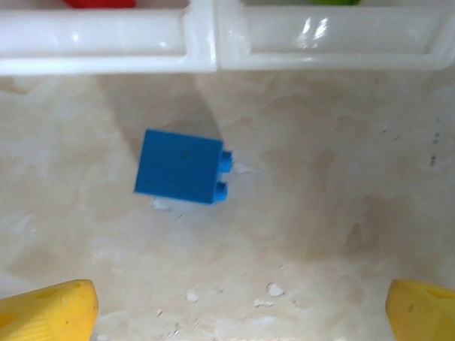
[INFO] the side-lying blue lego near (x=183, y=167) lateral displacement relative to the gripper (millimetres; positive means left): 28
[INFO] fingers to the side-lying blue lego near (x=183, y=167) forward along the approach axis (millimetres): 62
